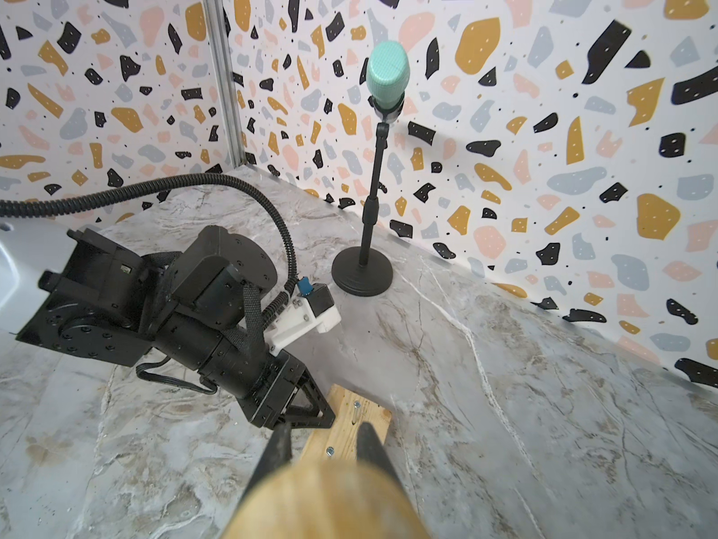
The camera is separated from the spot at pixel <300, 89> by 64.7 cm.
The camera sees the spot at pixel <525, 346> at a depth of 50.8 cm.
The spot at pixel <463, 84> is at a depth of 49.1 cm.
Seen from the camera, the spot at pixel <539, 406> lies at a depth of 44.1 cm.
